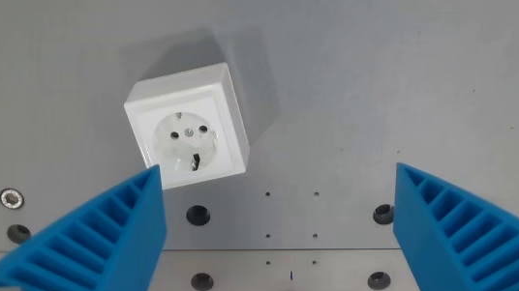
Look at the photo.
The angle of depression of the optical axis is 67°.
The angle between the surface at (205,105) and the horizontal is 1°.
